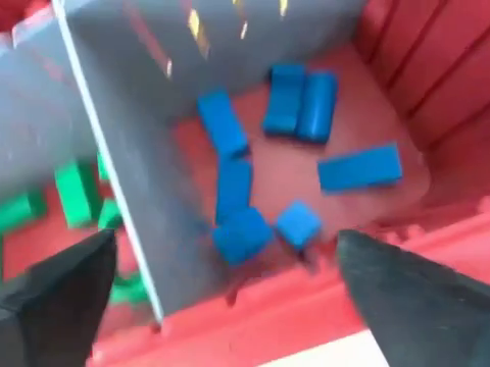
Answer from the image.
Question: How far forward until the jaws are level with the blue block @ (366, 168)? Round it.
Answer: 18cm

Question: My fingers vs the blue block @ (366, 168): how far apart, left to right? Round it.
Answer: Right: 13cm

Question: Give me the side offset to the green block @ (22, 209), measured from the fingertips. Round it.
Answer: Left: 20cm

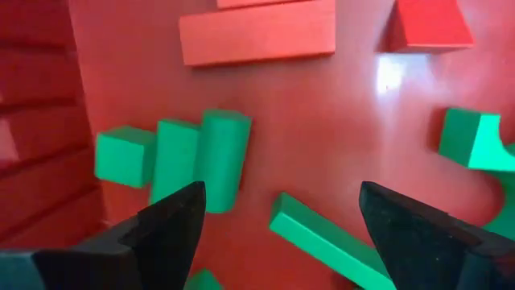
Question: How far forward until the jaws are level with the free-lying green block @ (178, 132)? Round it.
Answer: 5cm

Question: My fingers vs the free-lying green block @ (178, 132): how far apart, left to right? Round it.
Answer: Left: 6cm

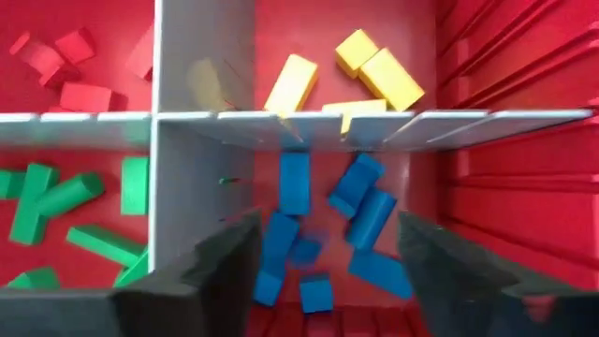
Question: How far forward until the jaws are level with the green block @ (90, 237)? Round it.
Answer: 18cm

Question: My fingers vs the green block @ (90, 237): how far apart, left to right? Round it.
Answer: Left: 24cm

